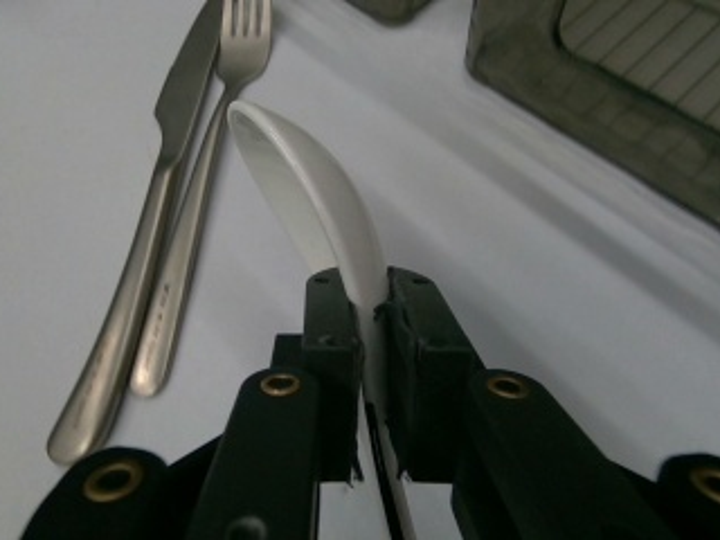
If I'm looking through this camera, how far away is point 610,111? 15.8 centimeters.
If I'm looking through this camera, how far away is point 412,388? 7.6 centimeters.
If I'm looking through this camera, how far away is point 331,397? 7.4 centimeters.
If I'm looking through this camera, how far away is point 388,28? 21.0 centimeters.
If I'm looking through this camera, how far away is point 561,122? 17.7 centimeters.
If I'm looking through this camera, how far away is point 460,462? 7.5 centimeters.
